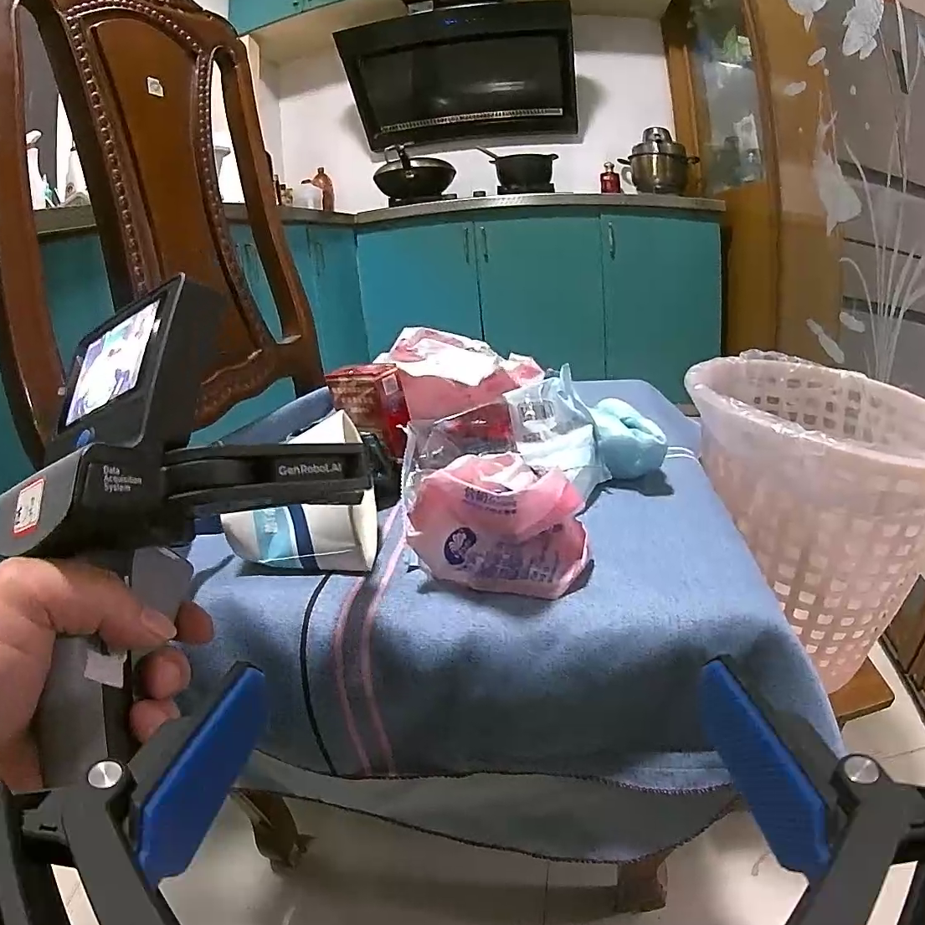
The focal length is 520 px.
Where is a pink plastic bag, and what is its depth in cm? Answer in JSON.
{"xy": [490, 522], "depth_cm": 22.9}
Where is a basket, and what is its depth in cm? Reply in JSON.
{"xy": [839, 474], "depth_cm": 26.5}
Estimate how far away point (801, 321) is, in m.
1.022
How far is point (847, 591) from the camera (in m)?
0.312
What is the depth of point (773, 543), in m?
0.336
